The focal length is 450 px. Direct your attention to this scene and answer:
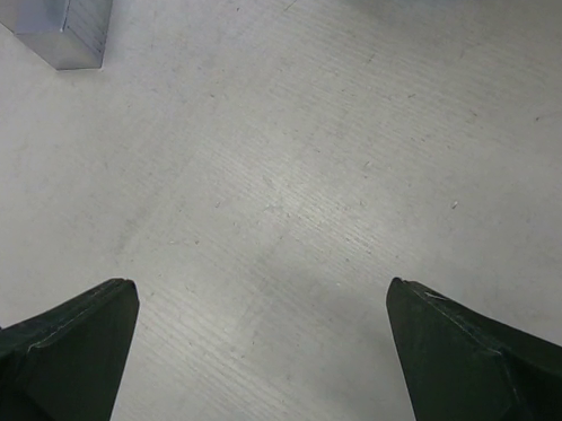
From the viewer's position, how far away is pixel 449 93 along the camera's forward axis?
0.269 meters

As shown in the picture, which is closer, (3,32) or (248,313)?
(248,313)

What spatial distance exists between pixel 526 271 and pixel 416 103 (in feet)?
0.371

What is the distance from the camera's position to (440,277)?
0.246 metres

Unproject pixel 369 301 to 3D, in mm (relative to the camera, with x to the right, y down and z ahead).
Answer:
(49, 51, 249)

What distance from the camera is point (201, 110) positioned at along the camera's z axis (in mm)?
295

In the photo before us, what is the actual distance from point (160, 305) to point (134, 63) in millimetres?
170

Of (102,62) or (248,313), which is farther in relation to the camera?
(102,62)

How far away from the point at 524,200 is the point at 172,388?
0.227m

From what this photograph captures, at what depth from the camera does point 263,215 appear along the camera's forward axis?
0.271 m

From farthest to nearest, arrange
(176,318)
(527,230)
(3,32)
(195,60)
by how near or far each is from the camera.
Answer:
(3,32), (195,60), (176,318), (527,230)

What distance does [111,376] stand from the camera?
0.412ft

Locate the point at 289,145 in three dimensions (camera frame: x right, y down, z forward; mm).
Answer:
(5, -40, 279)

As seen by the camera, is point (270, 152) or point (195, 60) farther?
point (195, 60)

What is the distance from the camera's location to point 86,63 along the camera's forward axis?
12.32 inches

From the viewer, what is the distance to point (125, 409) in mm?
258

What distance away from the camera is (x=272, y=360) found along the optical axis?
0.250m

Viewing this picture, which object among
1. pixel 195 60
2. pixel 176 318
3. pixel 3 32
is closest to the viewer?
pixel 176 318

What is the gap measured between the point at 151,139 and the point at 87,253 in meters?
0.087

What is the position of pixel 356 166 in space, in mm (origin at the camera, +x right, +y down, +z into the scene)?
(45, -26, 269)

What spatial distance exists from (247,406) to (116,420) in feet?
0.269

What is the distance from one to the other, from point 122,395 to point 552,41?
1.081 ft

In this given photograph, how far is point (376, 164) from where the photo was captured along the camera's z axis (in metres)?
0.267
